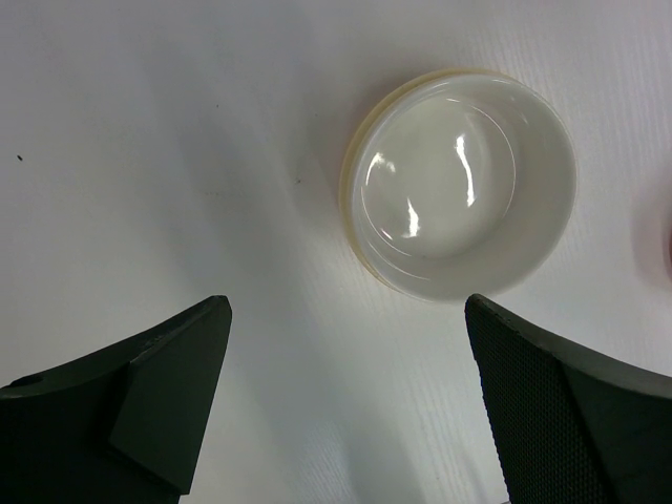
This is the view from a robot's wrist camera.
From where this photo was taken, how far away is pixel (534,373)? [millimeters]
94 mm.
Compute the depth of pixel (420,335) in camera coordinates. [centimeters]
27.4 cm.
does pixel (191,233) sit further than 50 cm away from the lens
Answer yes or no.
No.
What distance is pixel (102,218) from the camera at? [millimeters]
234 mm.
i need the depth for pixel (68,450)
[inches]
2.6 in.
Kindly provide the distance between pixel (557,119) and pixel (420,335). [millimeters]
154 mm.
